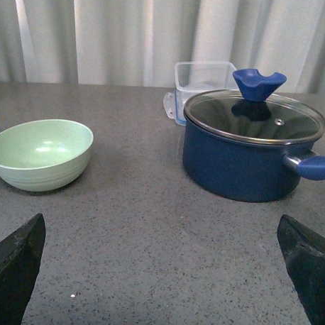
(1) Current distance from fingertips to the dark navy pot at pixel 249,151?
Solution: 0.241m
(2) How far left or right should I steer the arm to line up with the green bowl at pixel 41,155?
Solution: 0.146m left
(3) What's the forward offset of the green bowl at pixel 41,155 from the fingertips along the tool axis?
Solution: 0.292m
